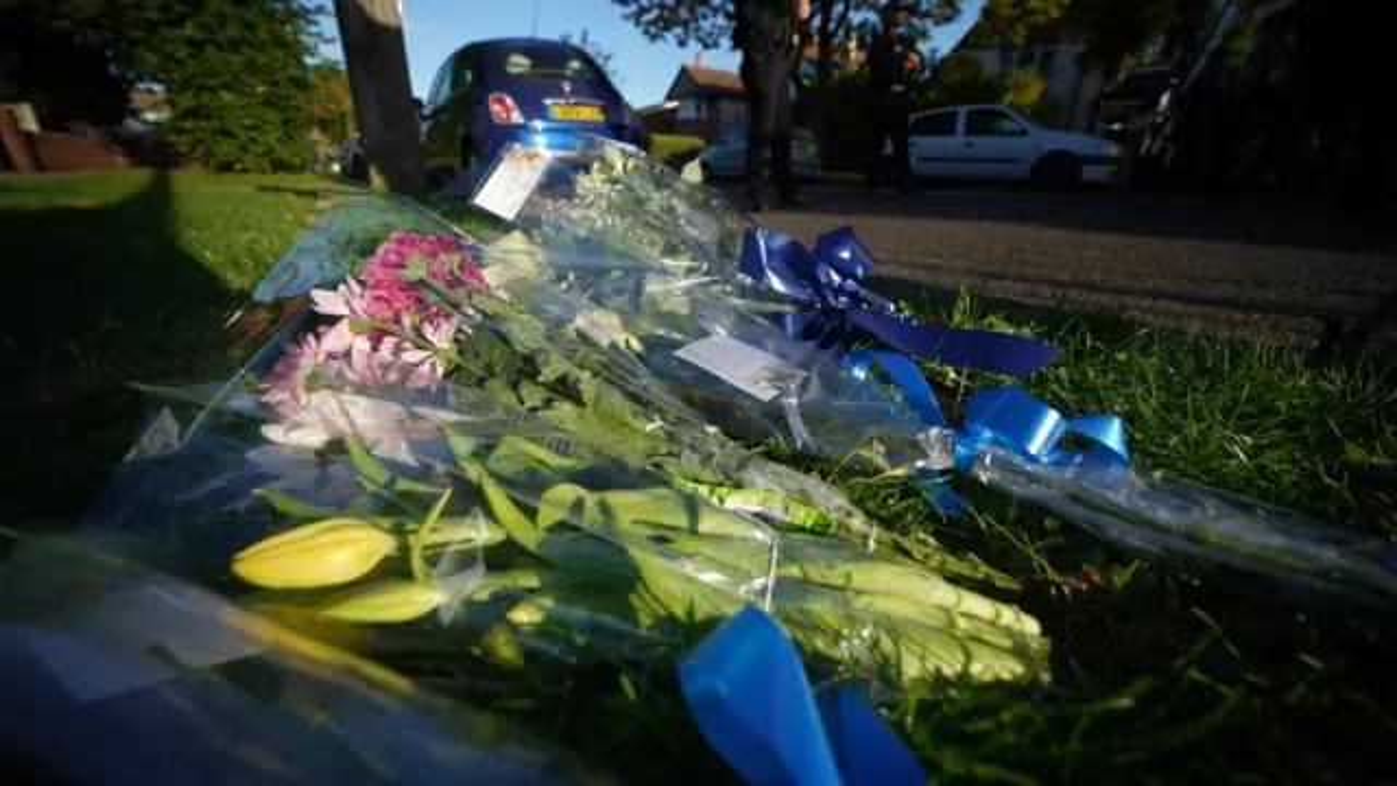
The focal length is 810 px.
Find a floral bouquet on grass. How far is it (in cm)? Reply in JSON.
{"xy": [524, 496], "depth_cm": 36.2}
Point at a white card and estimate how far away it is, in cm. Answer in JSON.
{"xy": [741, 365], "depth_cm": 52.2}
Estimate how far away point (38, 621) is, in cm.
27.0
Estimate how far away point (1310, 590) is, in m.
0.373
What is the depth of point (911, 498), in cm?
47.6
